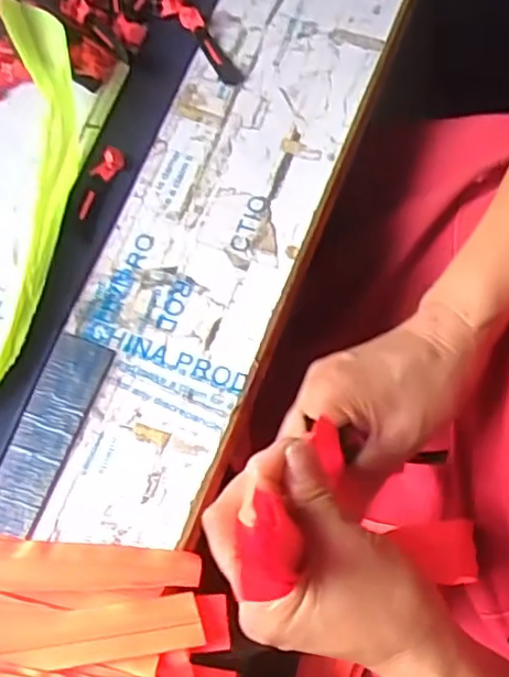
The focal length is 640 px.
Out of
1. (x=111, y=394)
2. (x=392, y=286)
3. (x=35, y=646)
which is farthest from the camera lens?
(x=392, y=286)

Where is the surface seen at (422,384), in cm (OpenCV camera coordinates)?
(8.5, 2.4, 31.6)

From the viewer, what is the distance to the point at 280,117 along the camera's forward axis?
0.487 metres

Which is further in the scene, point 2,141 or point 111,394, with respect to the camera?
point 2,141

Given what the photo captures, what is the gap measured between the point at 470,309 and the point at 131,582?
0.247m

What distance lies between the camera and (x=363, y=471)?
0.330 meters

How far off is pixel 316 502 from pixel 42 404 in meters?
0.229

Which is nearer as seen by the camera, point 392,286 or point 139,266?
point 139,266

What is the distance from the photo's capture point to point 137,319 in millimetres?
448

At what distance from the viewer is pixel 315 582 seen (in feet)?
0.814

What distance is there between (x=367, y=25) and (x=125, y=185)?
0.205 metres

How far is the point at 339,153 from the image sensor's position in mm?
470

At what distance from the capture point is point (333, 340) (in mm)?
531

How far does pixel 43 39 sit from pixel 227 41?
0.121 metres

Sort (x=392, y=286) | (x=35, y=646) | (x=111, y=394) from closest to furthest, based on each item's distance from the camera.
1. (x=35, y=646)
2. (x=111, y=394)
3. (x=392, y=286)

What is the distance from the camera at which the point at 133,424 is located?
421 millimetres

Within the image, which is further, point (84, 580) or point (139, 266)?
point (139, 266)

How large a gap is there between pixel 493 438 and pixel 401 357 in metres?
0.075

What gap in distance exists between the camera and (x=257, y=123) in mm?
488

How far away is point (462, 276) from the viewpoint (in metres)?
0.345

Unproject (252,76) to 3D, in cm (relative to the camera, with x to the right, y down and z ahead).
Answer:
(0.4, -17.7, 50.6)

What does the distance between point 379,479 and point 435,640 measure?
0.337 feet

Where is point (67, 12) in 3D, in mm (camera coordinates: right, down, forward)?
(-123, -216, 530)
